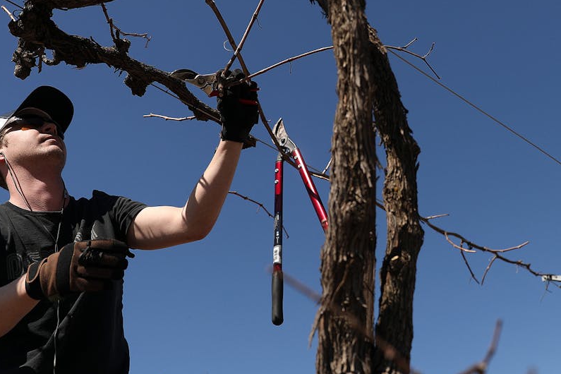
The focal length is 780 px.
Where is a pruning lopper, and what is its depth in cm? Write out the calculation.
Position in the image: (315, 202)
Endpoints: (276, 324), (281, 119)
Size in pixels = √((281 - 276)² + (324 - 119)²) = 205 px
Physical size ≈ 48.4 cm
Distance = focal length · physical size / size in pixels = 780 · 48.4 / 205 = 184.2 cm
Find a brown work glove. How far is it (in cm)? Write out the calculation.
Position in the image: (77, 269)
Endpoints: (25, 286), (133, 253)
Size in pixels = √((133 - 25)² + (286 - 253)²) = 113 px
Physical size ≈ 23.3 cm
Distance = focal length · physical size / size in pixels = 780 · 23.3 / 113 = 160.8 cm
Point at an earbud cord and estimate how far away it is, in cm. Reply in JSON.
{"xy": [53, 249], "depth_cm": 198.3}
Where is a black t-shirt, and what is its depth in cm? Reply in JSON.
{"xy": [36, 332], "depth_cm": 186.3}
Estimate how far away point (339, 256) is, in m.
1.386
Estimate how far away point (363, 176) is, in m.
1.416
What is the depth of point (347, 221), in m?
1.388
